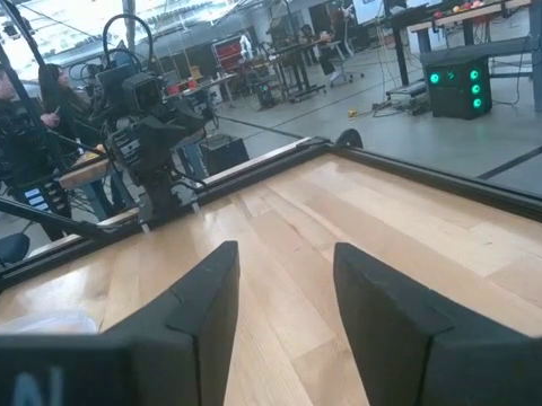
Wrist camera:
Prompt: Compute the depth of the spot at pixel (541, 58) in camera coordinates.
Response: 2.69 m

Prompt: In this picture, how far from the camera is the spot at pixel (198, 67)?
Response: 4.42 m

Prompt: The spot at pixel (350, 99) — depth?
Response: 4.53 m

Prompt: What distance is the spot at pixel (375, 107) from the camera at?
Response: 4.32 m

